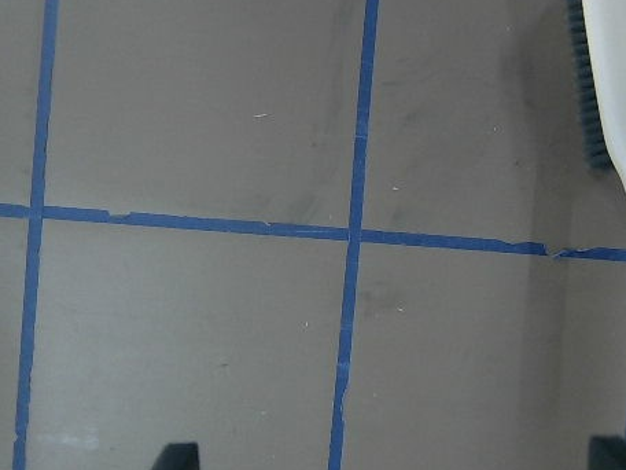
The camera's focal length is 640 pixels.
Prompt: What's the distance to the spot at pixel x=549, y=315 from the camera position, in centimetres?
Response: 49.9 cm

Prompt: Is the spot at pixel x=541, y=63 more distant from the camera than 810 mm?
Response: nope

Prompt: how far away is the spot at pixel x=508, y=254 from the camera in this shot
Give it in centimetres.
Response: 49.7 cm

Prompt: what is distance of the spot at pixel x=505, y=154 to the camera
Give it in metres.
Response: 0.492 m

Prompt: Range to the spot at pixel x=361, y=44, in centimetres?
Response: 48.8 cm

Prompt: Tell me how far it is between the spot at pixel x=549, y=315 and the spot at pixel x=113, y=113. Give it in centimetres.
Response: 37.4 cm

